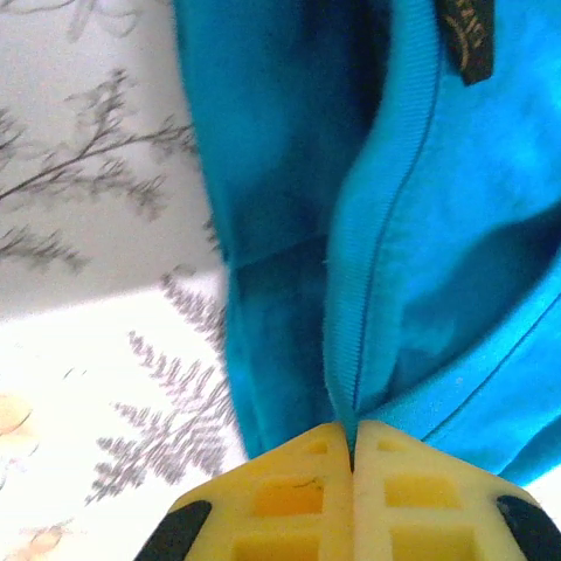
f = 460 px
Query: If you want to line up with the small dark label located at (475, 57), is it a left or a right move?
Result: right
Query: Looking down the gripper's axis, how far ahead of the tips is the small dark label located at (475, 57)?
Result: approx. 0.041 meters
